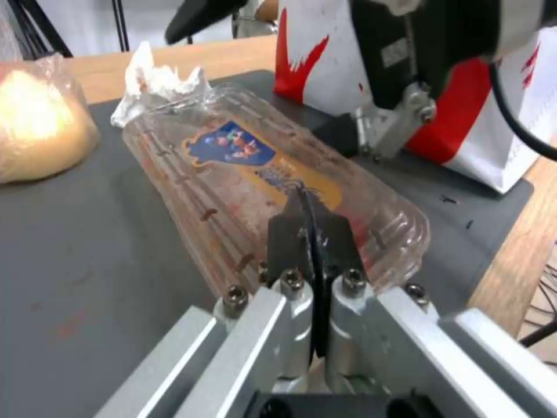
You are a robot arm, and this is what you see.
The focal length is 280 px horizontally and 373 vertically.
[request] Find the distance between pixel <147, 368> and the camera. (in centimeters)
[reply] It's 6.6 cm away.
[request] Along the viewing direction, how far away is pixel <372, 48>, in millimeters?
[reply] That's 128 mm.
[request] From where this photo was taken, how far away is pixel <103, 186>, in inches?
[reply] Close to 8.6 in.
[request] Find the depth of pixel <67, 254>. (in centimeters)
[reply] About 16.9 cm from the camera.
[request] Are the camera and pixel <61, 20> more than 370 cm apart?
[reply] no
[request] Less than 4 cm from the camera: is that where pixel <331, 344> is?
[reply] no
